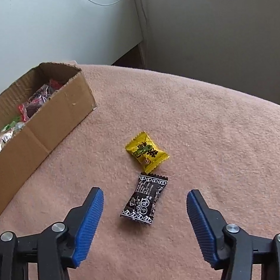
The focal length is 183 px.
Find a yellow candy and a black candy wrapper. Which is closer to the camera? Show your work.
Yellow candy: pixel (146, 151), depth ~ 18.5 cm
Black candy wrapper: pixel (145, 200), depth ~ 15.5 cm
Comparison: 15.5 < 18.5
Answer: black candy wrapper
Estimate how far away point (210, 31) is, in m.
0.521
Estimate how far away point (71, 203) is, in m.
0.175
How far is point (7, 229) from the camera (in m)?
0.160
